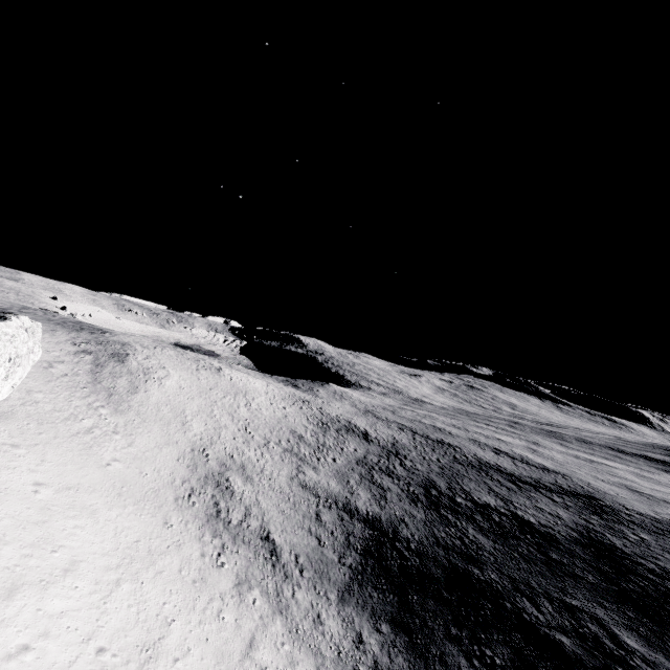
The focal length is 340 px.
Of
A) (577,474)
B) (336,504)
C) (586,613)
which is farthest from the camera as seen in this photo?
(577,474)

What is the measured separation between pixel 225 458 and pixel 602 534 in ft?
179

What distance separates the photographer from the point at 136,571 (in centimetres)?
2436

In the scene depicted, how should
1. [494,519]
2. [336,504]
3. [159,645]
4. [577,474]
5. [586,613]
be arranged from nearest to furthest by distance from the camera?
[159,645]
[586,613]
[336,504]
[494,519]
[577,474]

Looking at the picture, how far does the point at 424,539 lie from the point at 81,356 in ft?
177

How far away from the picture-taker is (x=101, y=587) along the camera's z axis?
2106 cm

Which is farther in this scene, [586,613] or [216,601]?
[586,613]

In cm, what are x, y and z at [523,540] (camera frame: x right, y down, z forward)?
(2500, 2721, 4431)

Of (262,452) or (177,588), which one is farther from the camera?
(262,452)

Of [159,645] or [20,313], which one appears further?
[20,313]

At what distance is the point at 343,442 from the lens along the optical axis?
6644cm

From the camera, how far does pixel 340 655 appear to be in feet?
83.8

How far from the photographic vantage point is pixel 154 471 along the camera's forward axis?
1458 inches

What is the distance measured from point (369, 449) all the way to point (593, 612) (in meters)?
38.5

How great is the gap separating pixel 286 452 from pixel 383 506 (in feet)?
56.0

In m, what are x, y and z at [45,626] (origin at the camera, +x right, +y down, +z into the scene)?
(-14.34, 14.44, 16.59)

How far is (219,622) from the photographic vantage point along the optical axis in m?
23.9

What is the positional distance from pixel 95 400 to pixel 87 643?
3093cm

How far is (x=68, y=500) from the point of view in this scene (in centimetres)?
2662

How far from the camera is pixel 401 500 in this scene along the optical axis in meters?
49.8

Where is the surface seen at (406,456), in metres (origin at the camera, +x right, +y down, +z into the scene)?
(14.33, 24.37, 66.94)

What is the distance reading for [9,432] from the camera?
1147 inches

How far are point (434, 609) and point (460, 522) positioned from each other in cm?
1709
